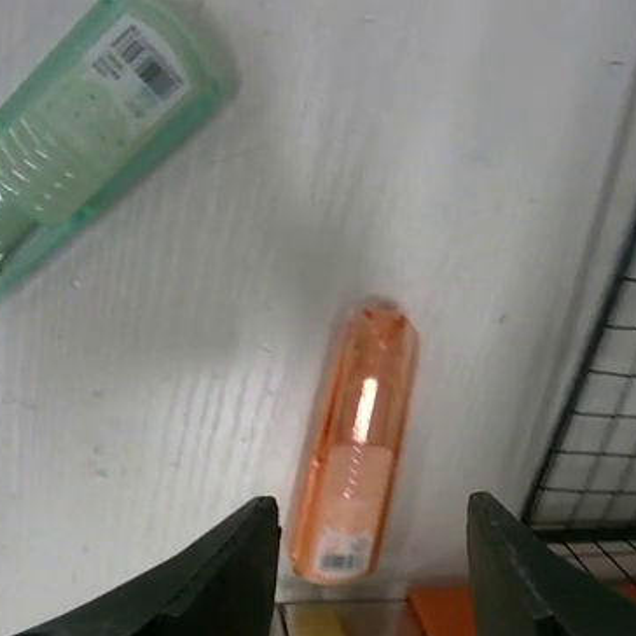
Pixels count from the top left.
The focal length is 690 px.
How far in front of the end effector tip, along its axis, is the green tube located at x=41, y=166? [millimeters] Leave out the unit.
45
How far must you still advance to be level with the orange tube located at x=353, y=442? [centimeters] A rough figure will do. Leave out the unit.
4
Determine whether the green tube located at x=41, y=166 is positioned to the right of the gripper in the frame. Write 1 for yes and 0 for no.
0
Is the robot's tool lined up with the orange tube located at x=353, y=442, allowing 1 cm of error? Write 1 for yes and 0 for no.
0
